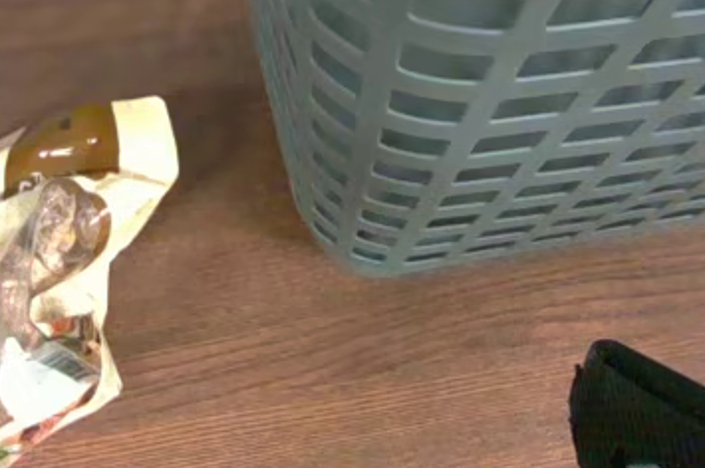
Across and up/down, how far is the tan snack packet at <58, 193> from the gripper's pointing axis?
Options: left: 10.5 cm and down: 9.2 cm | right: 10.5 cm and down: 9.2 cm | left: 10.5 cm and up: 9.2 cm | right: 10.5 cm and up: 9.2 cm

left: 10.5 cm and down: 9.2 cm

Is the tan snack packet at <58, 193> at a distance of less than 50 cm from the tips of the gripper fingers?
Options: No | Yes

Yes

